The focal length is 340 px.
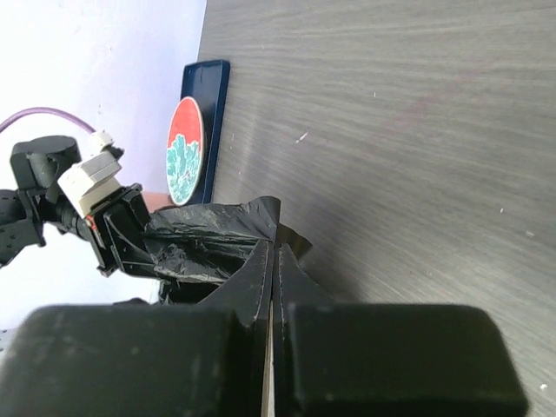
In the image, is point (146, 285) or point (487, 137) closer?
point (487, 137)

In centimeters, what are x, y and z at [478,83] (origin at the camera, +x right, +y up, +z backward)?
(14.1, 8.8, -23.8)

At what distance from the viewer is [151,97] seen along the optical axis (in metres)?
0.754

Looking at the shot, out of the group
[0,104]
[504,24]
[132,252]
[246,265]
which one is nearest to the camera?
[246,265]

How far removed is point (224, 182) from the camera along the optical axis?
58.1 centimetres

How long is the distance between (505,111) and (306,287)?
0.212m

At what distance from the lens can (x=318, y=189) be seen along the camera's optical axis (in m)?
0.378

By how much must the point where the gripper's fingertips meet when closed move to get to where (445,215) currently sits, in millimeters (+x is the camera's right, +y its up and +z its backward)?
(128, 12, -106)

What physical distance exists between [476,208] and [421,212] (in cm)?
4.3

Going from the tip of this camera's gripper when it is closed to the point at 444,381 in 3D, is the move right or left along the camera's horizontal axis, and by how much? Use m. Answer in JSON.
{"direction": "right", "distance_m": 0.017}

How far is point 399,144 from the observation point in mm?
291

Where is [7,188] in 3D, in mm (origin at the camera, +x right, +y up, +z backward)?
(-557, 41, -689)

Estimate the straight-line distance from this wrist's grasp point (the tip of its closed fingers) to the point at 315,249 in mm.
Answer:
234

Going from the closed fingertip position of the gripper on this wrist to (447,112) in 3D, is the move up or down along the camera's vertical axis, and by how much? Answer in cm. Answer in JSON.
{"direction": "up", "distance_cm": 9.0}

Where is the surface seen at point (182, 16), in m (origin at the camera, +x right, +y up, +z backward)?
(-0.206, 0.410, -0.720)

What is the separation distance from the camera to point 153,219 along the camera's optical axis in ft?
1.325

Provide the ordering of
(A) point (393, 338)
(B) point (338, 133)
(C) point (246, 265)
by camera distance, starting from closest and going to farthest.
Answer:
1. (A) point (393, 338)
2. (C) point (246, 265)
3. (B) point (338, 133)

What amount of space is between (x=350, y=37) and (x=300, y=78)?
85 millimetres

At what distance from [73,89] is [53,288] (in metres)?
0.476

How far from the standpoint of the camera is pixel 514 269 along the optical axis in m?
0.215

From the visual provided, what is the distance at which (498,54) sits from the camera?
22.8 cm

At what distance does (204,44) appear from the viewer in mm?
682

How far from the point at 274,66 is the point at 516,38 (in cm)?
30.2

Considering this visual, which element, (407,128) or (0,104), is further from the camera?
(0,104)

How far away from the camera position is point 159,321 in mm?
33

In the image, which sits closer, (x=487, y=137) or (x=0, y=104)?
(x=487, y=137)

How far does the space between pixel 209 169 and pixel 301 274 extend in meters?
0.533
